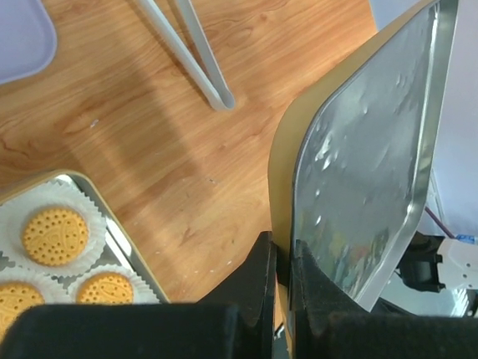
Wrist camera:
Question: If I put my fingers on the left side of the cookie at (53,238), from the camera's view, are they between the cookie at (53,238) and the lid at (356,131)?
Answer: No

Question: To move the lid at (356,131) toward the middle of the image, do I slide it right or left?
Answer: Left

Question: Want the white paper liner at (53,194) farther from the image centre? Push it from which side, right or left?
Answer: Right

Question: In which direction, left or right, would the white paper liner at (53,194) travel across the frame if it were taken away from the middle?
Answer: Left

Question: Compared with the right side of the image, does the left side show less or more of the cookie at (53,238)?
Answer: More

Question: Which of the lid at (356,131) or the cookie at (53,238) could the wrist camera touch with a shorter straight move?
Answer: The lid

